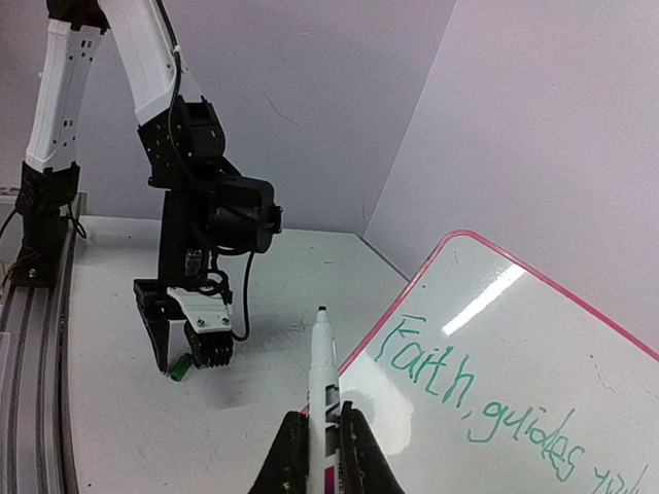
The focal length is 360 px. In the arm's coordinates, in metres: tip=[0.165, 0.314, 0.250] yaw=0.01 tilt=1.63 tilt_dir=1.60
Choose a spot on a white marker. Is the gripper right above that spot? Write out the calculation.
White marker: at (323, 373)
Going straight down, the gripper lands at: (329, 426)
Error right in the picture ~ -0.004 m
Error up in the picture ~ 0.016 m
Picture right, in the arm's axes = (cos(yaw), sin(yaw)) = (cos(0.01), sin(0.01)) = (1.000, 0.010)
Picture up, in the arm's axes = (-sin(yaw), cos(yaw)) = (-0.010, 1.000)
Move = error right * picture right + error up * picture up = -0.004 * (1.000, 0.010) + 0.016 * (-0.010, 1.000) = (-0.004, 0.016) m
Goal = tip + move = (0.165, 0.314) + (-0.004, 0.016) = (0.161, 0.330) m
Length of the move = sqrt((-0.004)**2 + 0.016**2) = 0.016 m
Lined up (within 0.02 m)? 0.016 < 0.02, so yes
